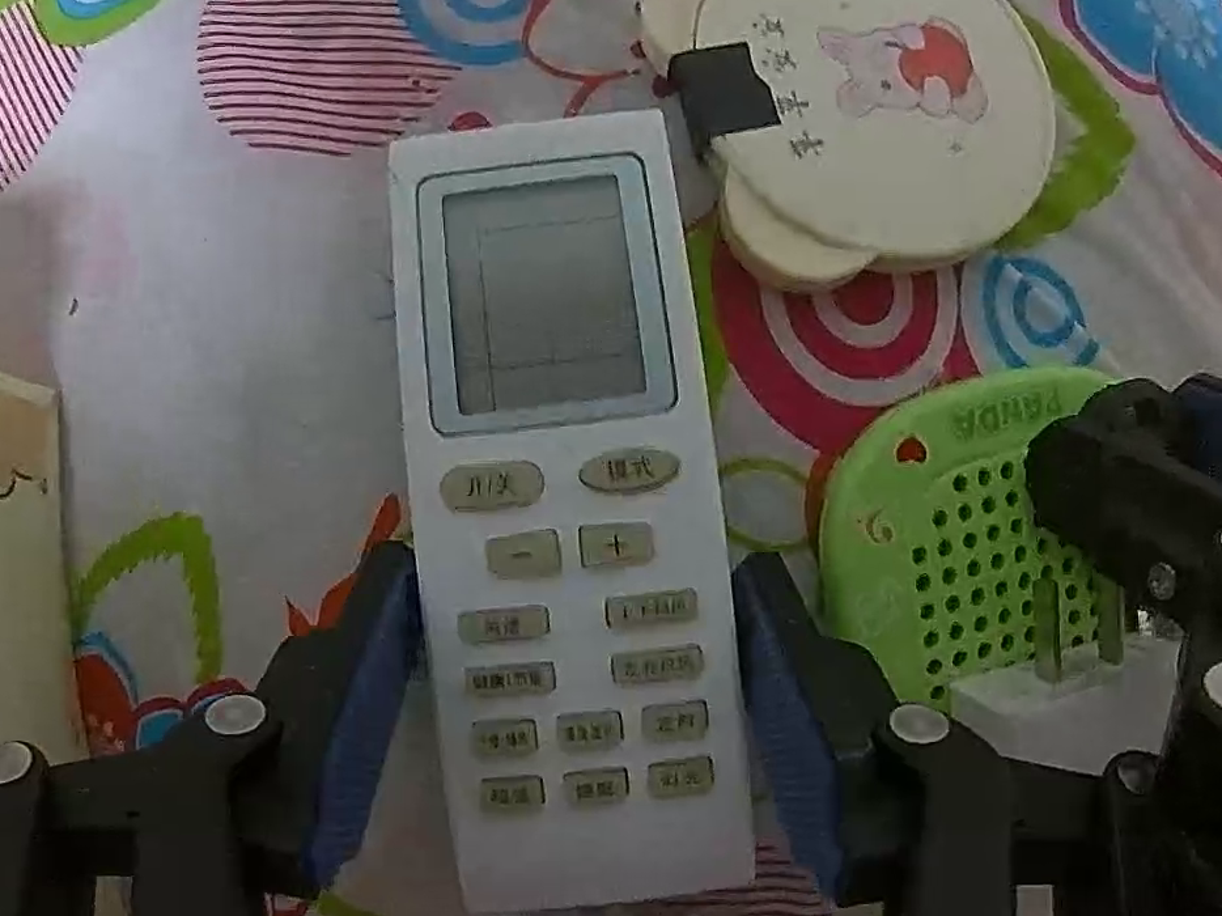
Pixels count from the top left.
<question>3 inches of clearance, enough for the white remote control @ x=563, y=473? (yes/no)</question>
<answer>yes</answer>
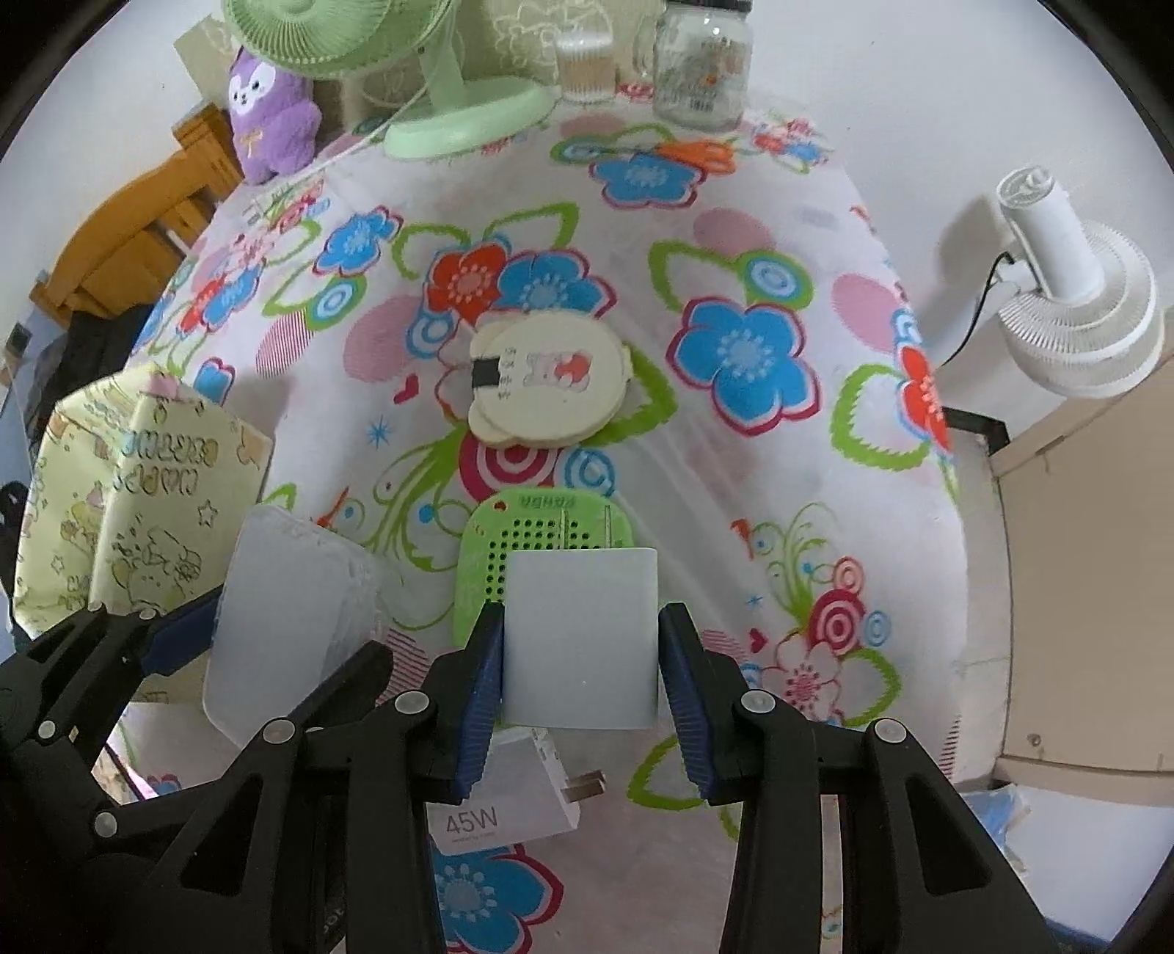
<question>4 inches of clearance, enough for the cream bear-shaped disc @ x=564, y=369? (yes/no)</question>
<answer>yes</answer>
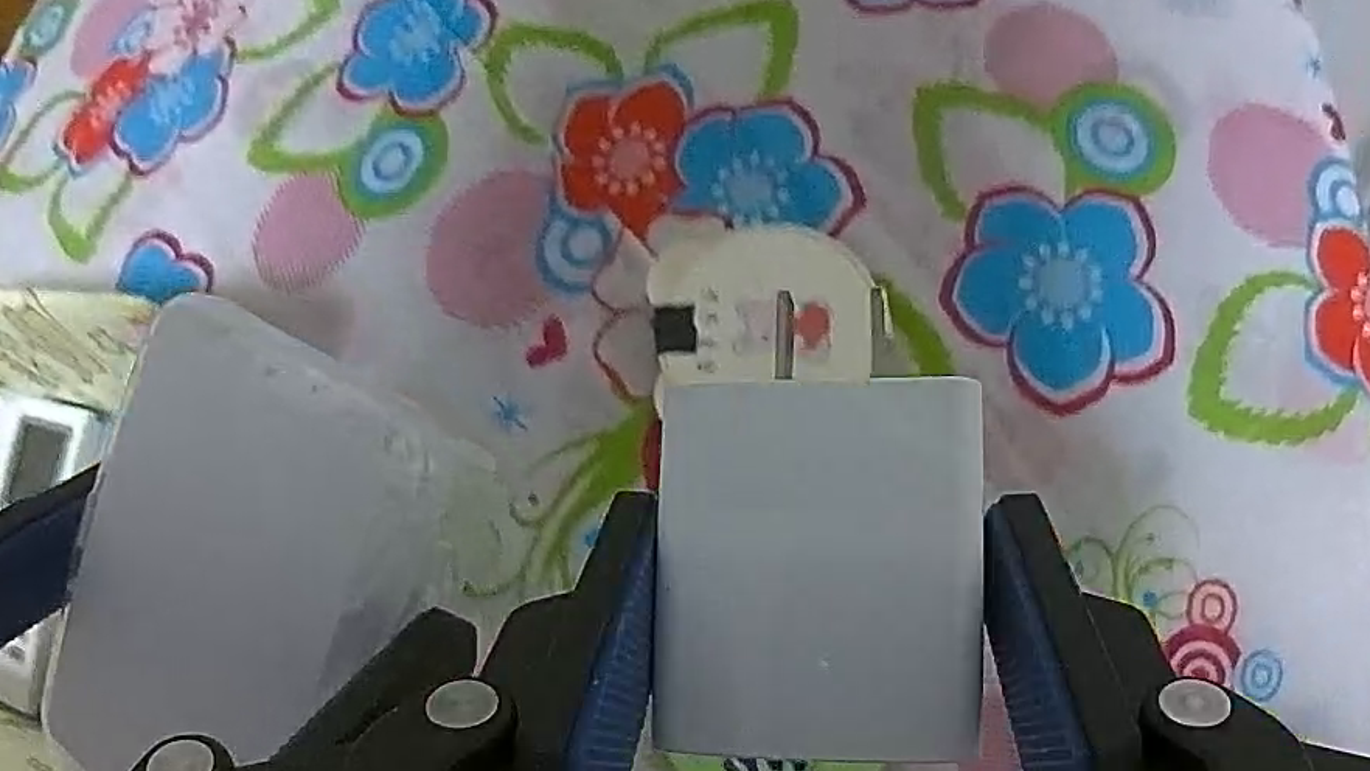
<question>0.6 inches of clearance, enough for the grey plug-in charger block @ x=819, y=510? (yes/no)</question>
<answer>no</answer>
